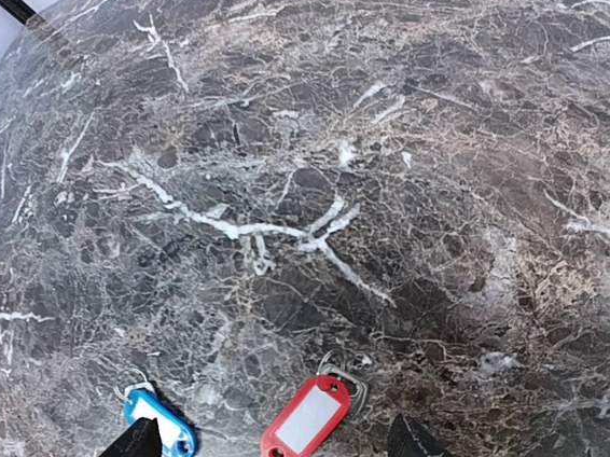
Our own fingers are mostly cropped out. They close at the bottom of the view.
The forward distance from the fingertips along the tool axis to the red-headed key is 4.0 cm.
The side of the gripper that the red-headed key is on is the right.
